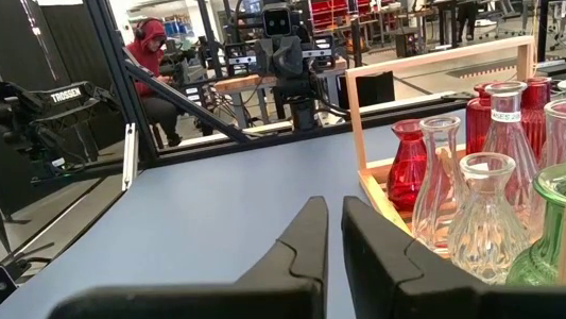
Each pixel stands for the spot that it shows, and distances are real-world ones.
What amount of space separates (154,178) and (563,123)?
659 mm

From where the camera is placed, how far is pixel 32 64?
3136mm

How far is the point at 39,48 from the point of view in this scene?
3202mm

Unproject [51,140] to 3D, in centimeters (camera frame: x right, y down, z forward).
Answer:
(-53.0, -4.3, 80.9)

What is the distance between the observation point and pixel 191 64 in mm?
2447

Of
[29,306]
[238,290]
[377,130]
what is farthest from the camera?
[377,130]

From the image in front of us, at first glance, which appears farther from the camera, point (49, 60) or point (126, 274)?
point (49, 60)

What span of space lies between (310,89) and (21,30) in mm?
3449

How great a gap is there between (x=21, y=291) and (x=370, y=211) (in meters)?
0.482

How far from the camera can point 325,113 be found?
0.798m

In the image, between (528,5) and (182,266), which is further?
(528,5)

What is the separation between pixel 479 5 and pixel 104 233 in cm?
503.6

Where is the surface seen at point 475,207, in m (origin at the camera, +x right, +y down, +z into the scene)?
(0.152, 0.038, 0.266)

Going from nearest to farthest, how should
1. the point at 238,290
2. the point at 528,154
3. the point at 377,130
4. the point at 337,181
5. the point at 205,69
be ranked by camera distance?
the point at 238,290 < the point at 528,154 < the point at 337,181 < the point at 377,130 < the point at 205,69

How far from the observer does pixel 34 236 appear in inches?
94.15

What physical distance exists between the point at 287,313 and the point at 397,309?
0.033m

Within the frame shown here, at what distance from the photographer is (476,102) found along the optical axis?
0.376m

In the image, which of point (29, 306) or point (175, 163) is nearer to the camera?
point (29, 306)

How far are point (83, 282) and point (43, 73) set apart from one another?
11.599ft

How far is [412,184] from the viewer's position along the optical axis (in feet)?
1.305

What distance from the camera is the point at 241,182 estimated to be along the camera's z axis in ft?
1.941

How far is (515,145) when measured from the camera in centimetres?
31.9

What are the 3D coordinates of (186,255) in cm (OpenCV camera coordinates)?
(-11.5, 11.5, 41.8)
